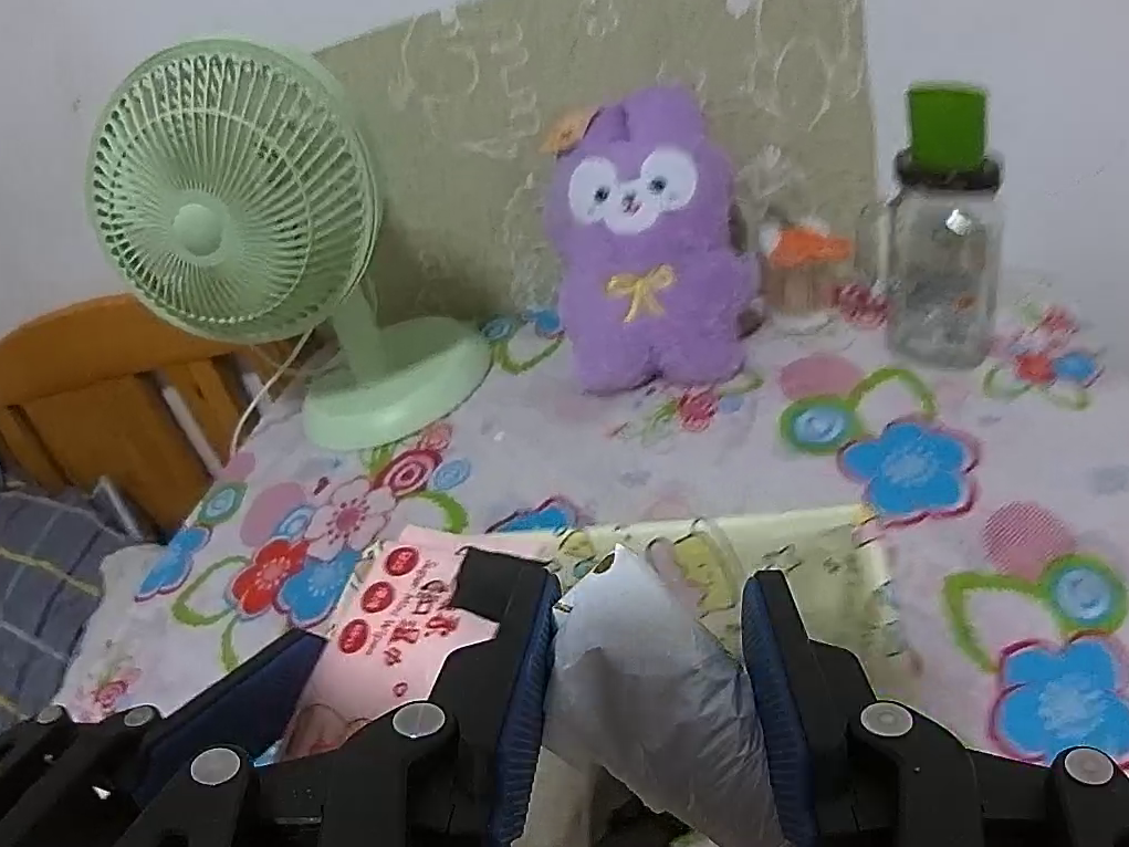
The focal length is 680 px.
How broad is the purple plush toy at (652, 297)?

12.0 centimeters

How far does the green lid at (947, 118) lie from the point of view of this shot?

34.8 centimeters

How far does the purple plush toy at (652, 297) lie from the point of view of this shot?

44.4 centimeters

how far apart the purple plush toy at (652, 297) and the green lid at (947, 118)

22.1 centimeters

